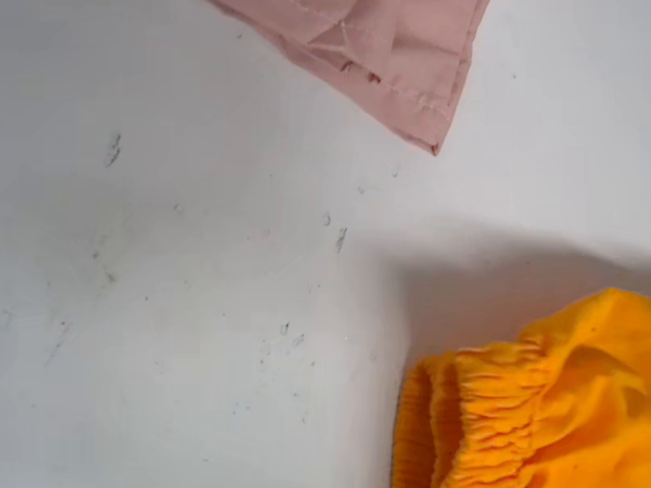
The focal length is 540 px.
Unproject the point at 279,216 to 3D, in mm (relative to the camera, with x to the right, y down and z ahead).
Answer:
(-19, -12, 231)

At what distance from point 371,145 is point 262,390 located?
11.5cm

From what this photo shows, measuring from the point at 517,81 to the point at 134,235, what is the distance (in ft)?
0.764

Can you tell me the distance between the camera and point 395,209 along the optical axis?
0.260 metres

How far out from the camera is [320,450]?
0.227 meters

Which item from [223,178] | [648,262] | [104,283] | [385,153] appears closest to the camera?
[104,283]

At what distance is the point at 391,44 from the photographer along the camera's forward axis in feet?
0.852

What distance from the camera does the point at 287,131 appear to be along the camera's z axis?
0.238m

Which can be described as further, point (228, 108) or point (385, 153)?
point (385, 153)

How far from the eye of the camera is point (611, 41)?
36.8cm

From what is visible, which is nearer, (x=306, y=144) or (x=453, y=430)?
(x=453, y=430)

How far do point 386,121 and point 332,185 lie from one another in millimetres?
43

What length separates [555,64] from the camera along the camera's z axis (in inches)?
13.19

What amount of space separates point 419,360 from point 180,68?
159 millimetres

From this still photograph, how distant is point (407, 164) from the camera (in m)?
0.267

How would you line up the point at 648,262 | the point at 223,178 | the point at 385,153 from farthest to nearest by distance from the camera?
the point at 648,262 → the point at 385,153 → the point at 223,178

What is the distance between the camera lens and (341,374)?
23.6 cm

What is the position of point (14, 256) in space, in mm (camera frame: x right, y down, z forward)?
(-101, 3, 185)

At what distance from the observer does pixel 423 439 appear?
239 mm

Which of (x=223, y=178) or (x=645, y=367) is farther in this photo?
(x=645, y=367)

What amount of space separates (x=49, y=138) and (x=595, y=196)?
302mm

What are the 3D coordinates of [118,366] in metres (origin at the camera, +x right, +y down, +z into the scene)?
(-0.071, 0.039, 0.196)

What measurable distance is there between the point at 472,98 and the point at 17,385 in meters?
0.243
